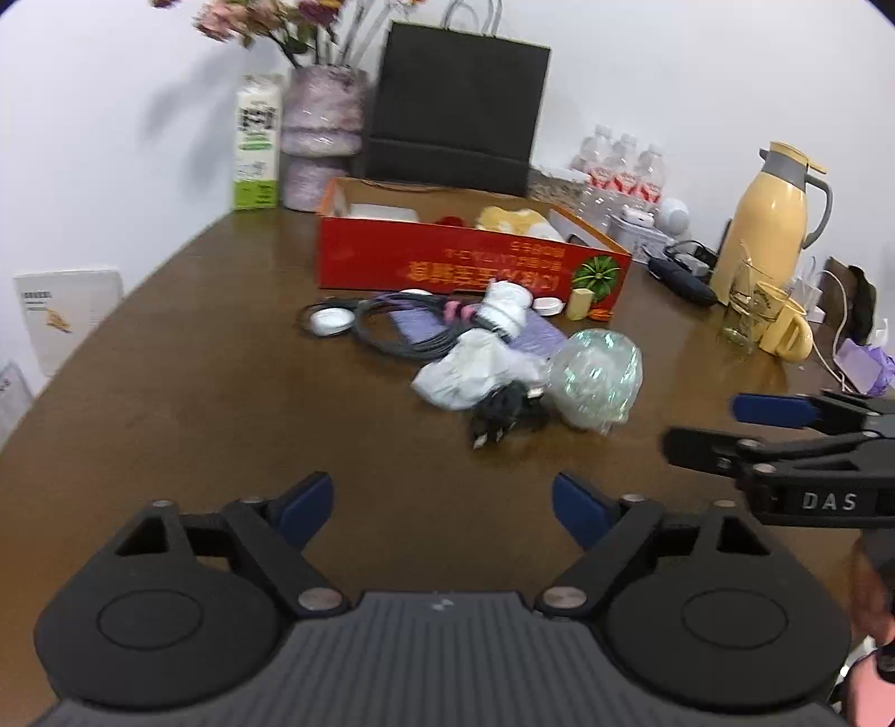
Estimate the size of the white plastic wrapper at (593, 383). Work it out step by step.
Actual size ≈ 6.4 cm
Opposite edges: (583, 428), (605, 330)
Size in the image = √((605 - 583)² + (428 - 330)²) = 100 px
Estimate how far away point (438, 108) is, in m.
0.531
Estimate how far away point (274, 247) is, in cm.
45.9
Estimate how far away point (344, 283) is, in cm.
37.9
